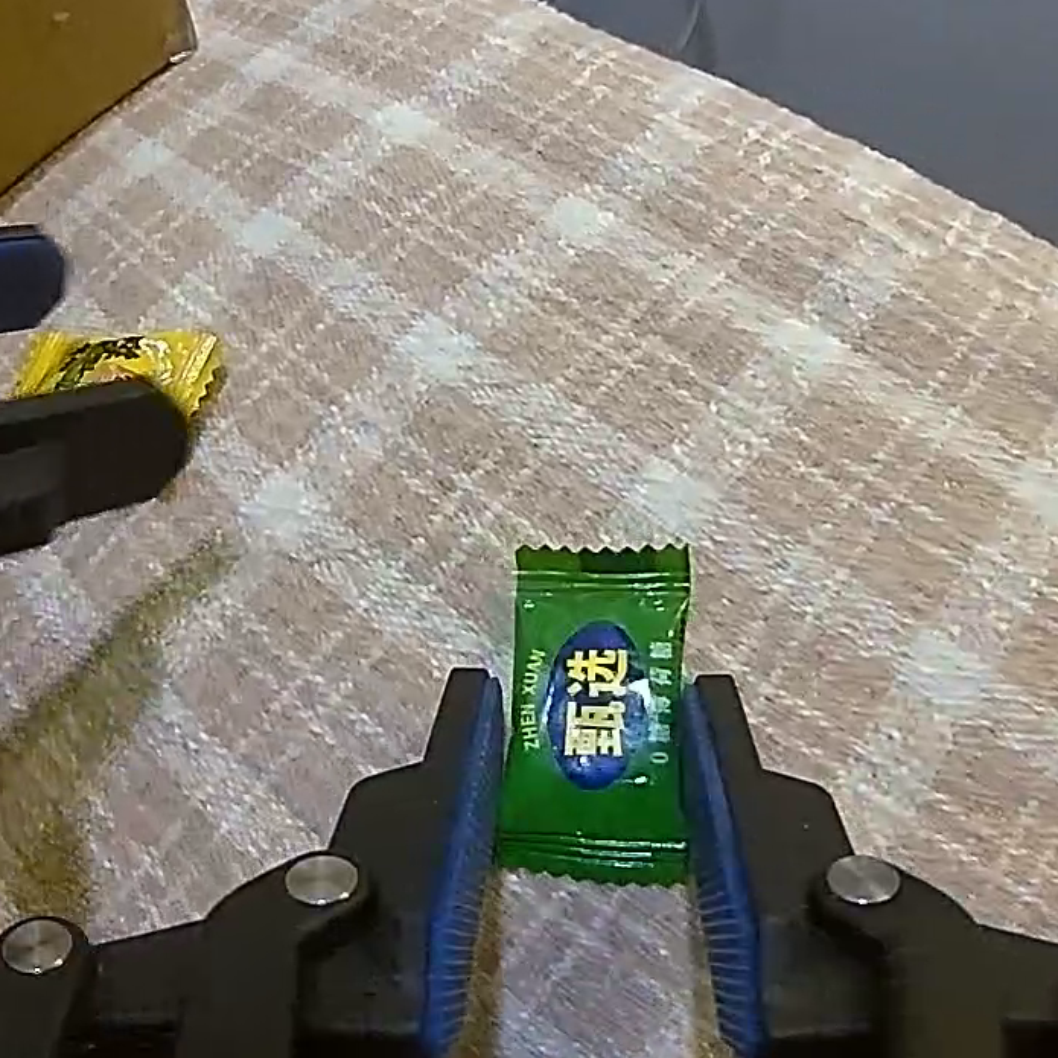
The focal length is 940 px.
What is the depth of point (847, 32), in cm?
59.4
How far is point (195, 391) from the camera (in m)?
0.151
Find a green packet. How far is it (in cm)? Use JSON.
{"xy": [589, 792], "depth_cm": 11.6}
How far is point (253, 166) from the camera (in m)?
0.186
